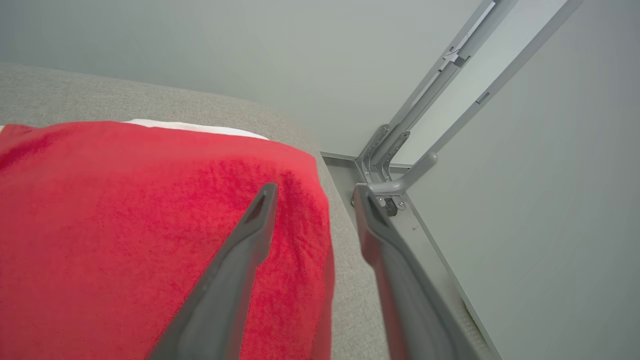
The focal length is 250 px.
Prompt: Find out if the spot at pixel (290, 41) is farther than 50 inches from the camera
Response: No

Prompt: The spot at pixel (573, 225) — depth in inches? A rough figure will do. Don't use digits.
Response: Eighteen inches

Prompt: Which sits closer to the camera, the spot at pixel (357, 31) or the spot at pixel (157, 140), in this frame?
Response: The spot at pixel (157, 140)

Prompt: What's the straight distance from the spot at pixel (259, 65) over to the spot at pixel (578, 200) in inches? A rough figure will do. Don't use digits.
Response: Twenty-nine inches

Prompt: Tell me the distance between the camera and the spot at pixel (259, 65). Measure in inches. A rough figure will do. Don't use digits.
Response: Twenty-three inches

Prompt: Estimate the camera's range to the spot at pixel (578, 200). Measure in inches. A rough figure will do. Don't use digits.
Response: Nineteen inches

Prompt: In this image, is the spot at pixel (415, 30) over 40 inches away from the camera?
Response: No

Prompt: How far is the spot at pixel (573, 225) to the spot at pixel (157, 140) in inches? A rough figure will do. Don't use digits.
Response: Twenty-eight inches

